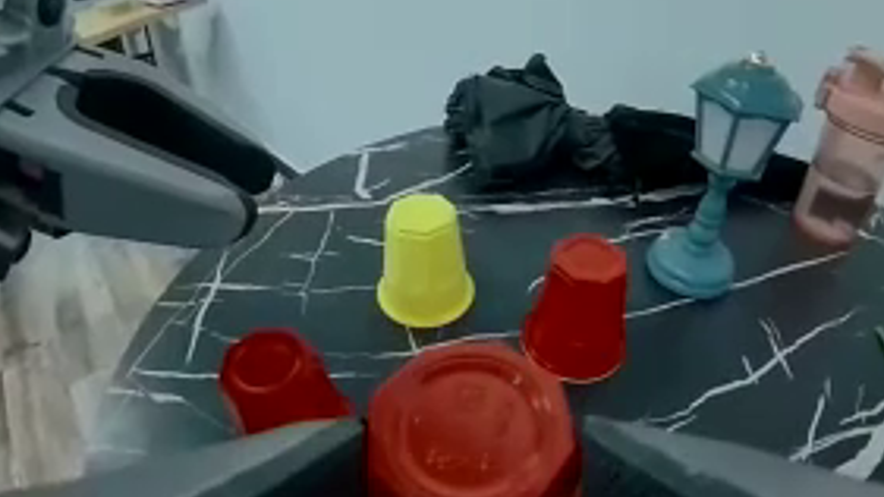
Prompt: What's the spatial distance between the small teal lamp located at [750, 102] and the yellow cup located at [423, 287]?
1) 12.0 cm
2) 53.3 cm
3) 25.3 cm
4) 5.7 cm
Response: 3

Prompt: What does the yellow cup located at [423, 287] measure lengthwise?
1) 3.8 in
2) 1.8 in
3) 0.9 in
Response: 1

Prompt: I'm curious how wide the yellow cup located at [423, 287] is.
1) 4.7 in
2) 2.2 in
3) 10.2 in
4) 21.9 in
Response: 2

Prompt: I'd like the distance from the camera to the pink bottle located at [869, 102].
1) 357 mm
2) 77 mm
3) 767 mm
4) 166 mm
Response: 1

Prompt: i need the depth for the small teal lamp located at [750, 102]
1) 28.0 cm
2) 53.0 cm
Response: 1

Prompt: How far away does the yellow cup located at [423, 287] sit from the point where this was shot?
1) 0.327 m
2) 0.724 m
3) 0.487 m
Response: 1

